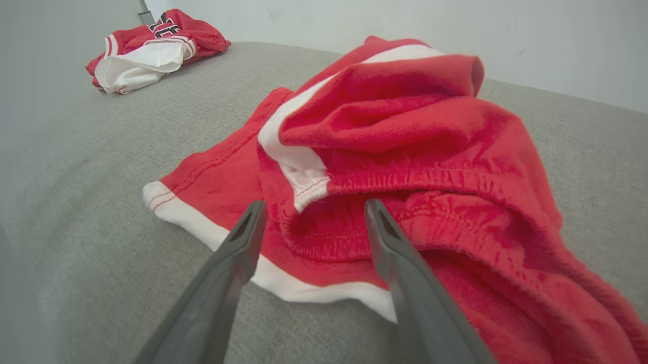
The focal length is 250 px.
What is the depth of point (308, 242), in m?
0.140
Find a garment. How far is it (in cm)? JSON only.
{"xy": [405, 136], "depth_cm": 12.3}
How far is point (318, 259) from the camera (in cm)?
13.7
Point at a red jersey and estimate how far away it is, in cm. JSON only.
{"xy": [151, 45], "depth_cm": 35.0}
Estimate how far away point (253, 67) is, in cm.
33.3
